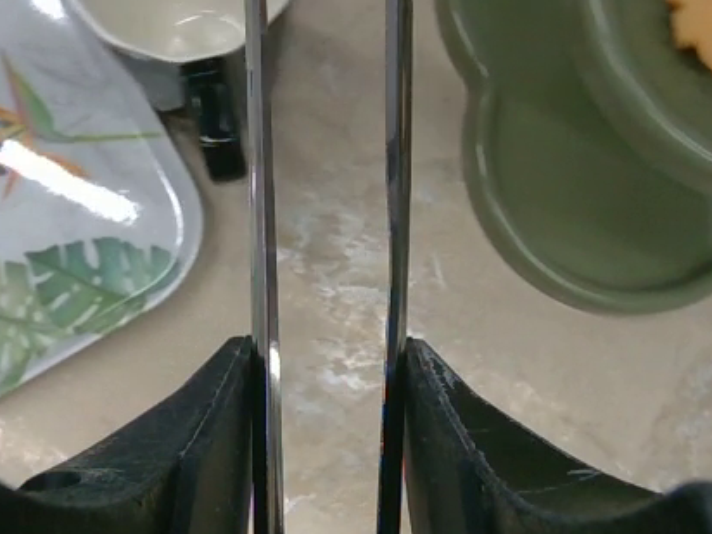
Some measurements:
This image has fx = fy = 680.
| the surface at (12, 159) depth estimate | 31.8 centimeters |
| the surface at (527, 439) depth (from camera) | 9.2 centimeters |
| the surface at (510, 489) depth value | 6.9 centimeters |
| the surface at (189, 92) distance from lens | 23.7 centimeters |
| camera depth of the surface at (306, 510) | 32.3 centimeters |
